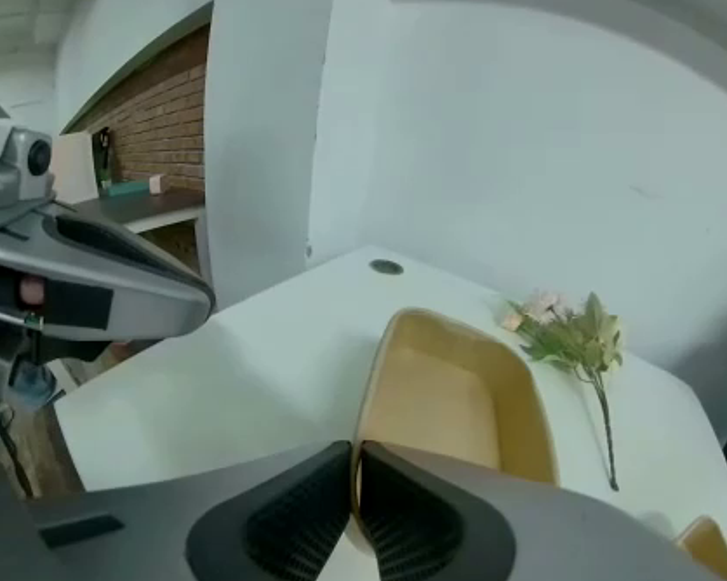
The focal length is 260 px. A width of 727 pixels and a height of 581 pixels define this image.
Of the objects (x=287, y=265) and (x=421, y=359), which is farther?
(x=287, y=265)

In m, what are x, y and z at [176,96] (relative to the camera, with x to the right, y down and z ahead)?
(-0.833, -0.904, 0.894)

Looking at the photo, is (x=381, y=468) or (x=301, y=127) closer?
(x=381, y=468)

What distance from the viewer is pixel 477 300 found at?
0.456m

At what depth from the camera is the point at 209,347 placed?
0.837 ft

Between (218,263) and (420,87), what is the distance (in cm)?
73.8

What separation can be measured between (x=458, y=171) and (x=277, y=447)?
1.908ft

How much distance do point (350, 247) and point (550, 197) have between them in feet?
1.546

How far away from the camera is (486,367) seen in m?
0.188

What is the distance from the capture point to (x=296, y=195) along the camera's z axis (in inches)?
20.36

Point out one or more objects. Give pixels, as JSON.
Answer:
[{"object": "brick wall", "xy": [159, 96]}]

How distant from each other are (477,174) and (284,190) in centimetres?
40.6

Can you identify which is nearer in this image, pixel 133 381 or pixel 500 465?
pixel 500 465

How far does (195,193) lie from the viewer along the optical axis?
1010 millimetres

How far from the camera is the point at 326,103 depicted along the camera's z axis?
16.87 inches

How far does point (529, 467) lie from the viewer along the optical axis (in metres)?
0.131

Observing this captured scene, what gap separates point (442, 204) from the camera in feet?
1.866

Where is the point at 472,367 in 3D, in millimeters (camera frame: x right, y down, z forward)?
(86, 60, 193)
